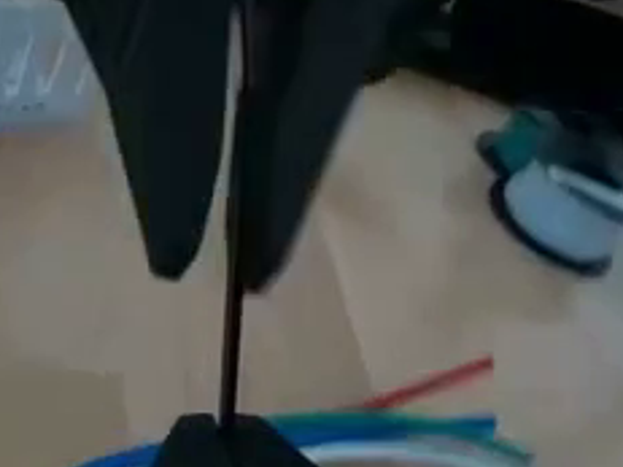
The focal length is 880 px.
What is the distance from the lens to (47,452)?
0.668 ft

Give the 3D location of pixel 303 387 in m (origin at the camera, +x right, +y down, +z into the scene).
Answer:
(-0.003, 0.047, 0.270)

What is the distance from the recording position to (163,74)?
127mm

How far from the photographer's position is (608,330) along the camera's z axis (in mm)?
397

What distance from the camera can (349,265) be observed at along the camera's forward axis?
1.109 ft

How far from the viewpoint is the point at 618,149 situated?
47.2 centimetres

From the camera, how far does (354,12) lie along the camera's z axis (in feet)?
0.430

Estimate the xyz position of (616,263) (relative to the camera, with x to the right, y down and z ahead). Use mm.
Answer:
(146, 16, 459)

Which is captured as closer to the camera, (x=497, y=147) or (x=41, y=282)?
(x=41, y=282)

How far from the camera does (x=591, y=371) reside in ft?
1.193

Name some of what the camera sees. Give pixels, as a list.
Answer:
- thin black ziptie (230,352)

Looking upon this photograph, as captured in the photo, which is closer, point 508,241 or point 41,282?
point 41,282

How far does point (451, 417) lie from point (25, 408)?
0.146 metres

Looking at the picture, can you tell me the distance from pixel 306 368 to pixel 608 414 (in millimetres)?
133

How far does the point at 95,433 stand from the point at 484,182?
290mm

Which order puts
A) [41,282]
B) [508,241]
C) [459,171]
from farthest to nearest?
[459,171], [508,241], [41,282]

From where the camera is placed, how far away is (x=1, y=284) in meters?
0.239

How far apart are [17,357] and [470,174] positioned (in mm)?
289
